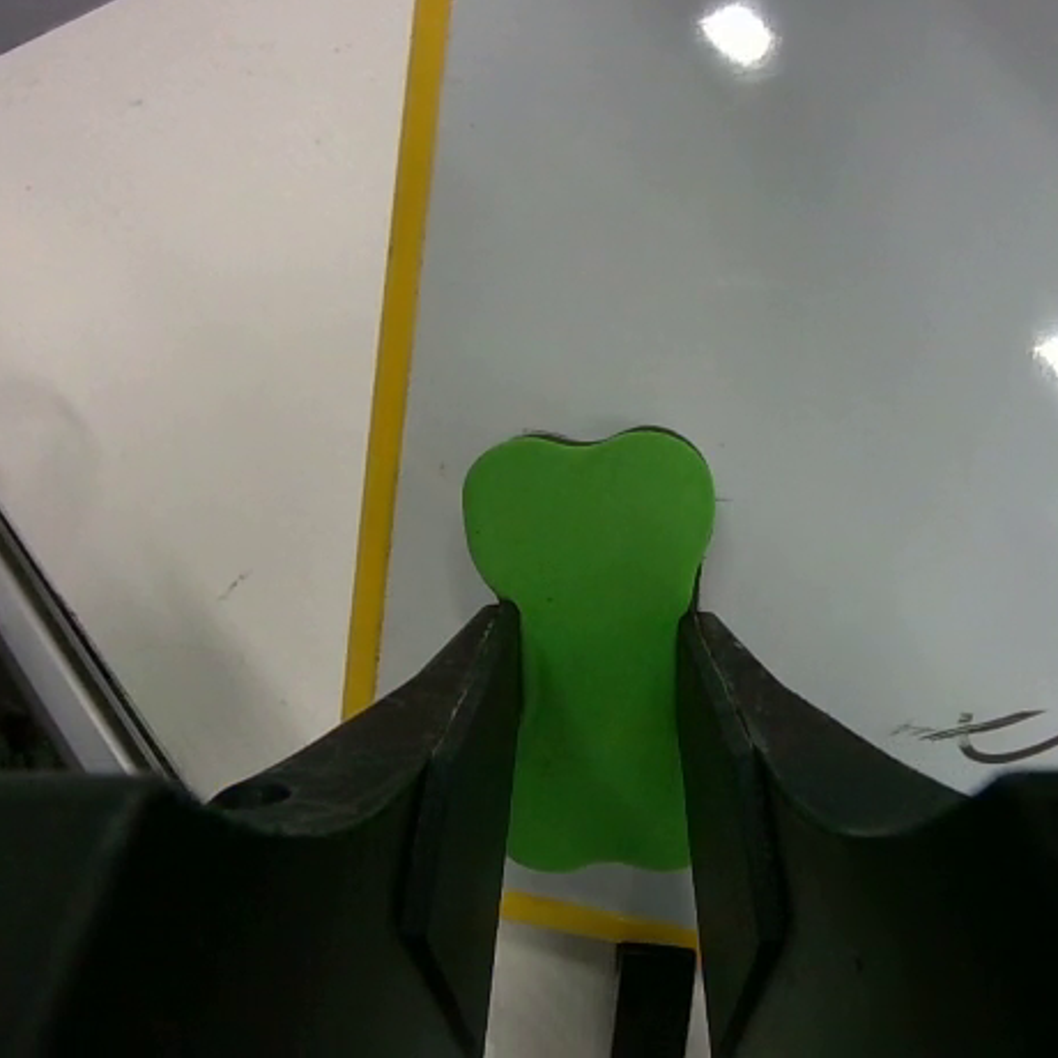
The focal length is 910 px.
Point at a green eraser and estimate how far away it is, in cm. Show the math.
Location: (587, 534)
Edges: (587, 445), (596, 862)
Size in the image = sqrt((596 - 587)^2 + (862 - 445)^2) = 417 px
True size ≈ 6.6 cm
Distance from the camera = focal length * true size / size in the image = 910 * 6.6 / 417 = 14.4 cm
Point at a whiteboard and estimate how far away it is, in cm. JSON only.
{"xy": [969, 270], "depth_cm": 13.2}
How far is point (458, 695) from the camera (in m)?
0.10
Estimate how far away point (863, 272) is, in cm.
13.2
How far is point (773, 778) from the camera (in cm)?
7.6
